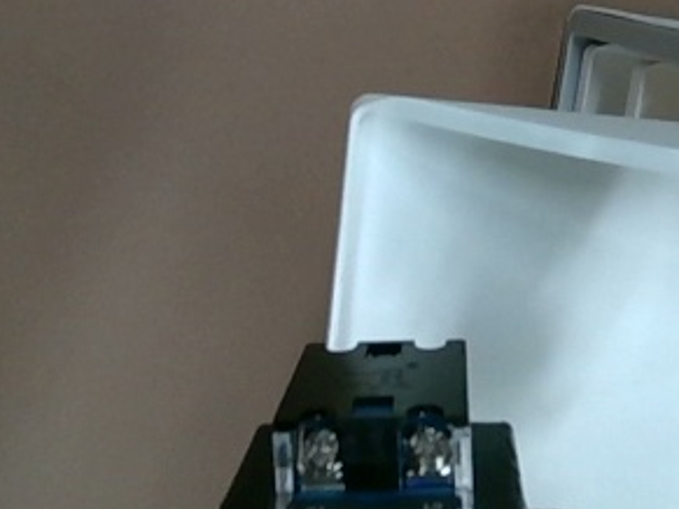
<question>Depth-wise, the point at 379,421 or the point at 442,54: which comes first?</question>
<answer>The point at 379,421.</answer>
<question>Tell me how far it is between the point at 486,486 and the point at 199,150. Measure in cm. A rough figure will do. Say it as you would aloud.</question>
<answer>Thirty-one centimetres.</answer>
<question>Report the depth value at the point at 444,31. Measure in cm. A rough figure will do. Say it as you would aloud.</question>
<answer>Forty-one centimetres.</answer>
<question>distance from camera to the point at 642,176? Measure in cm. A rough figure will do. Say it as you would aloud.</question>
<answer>Twenty centimetres.</answer>
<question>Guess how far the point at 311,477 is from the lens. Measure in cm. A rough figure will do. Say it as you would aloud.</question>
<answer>Thirteen centimetres.</answer>
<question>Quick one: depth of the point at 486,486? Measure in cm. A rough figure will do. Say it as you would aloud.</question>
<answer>Fourteen centimetres.</answer>
